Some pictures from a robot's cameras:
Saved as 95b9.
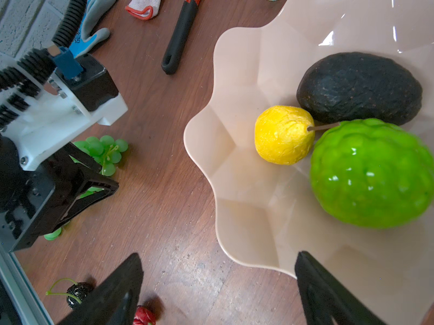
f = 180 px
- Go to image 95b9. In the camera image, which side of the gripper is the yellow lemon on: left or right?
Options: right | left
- right
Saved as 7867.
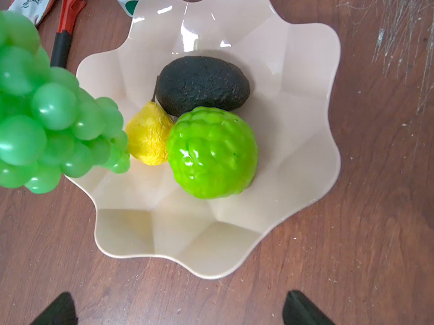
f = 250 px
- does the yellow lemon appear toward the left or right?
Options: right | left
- left
